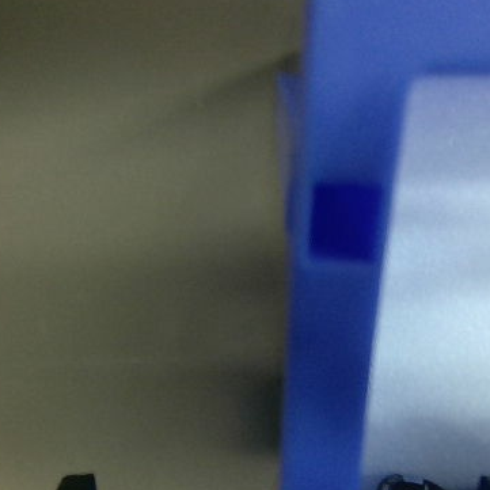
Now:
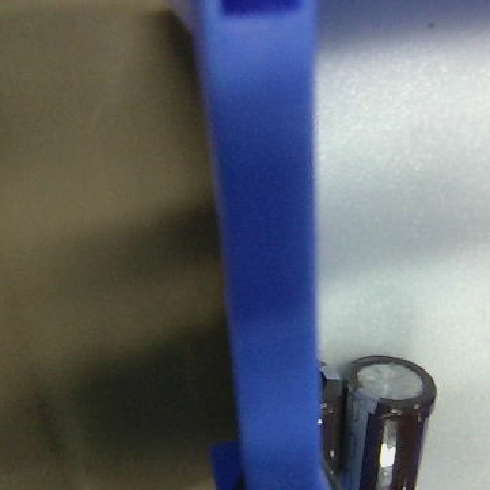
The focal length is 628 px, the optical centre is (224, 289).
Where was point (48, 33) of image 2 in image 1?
out of view
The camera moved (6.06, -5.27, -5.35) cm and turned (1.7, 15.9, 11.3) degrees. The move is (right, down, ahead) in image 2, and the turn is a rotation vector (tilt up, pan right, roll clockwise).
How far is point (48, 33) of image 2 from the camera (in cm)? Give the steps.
In image 1: out of view, so can't triangulate
Estimated depth ~ 23.1 cm
